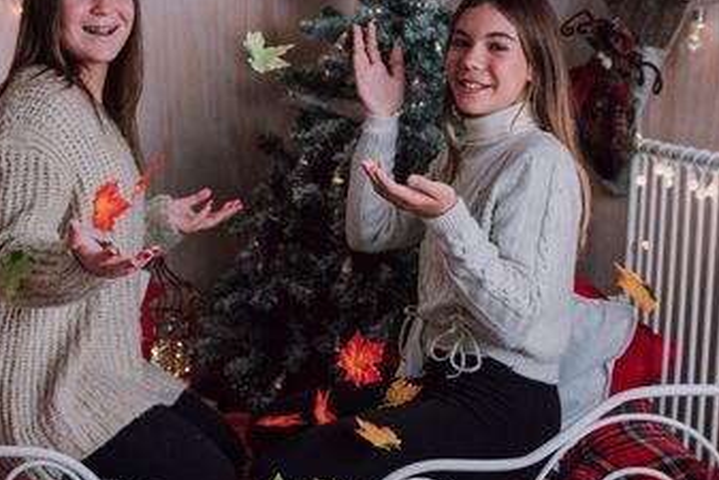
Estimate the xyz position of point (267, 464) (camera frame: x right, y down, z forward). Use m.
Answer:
(-0.18, 0.44, 2.90)

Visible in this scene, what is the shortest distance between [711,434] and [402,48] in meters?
1.16

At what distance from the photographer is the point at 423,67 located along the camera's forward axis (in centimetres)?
356

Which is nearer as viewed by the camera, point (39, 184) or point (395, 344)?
point (39, 184)

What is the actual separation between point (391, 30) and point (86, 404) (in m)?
1.28

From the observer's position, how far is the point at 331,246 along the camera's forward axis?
365cm

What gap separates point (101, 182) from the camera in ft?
9.35

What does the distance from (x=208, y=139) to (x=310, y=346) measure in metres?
0.78

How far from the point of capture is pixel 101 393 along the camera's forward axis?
2.80m

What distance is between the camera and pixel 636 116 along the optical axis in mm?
3828

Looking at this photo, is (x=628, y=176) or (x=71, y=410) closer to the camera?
(x=71, y=410)

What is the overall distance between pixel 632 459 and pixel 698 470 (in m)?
0.13

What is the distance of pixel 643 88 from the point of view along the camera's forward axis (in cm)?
383

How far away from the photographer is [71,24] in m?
2.93

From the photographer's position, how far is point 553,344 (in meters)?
2.93

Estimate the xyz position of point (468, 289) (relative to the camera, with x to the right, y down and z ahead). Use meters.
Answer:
(0.20, 0.09, 2.75)

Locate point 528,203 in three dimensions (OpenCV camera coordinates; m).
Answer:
(0.32, -0.07, 2.83)

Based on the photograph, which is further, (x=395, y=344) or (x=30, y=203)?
(x=395, y=344)

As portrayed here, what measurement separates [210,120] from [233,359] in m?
0.77

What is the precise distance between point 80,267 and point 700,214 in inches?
55.8

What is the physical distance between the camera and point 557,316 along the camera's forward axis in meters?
2.94
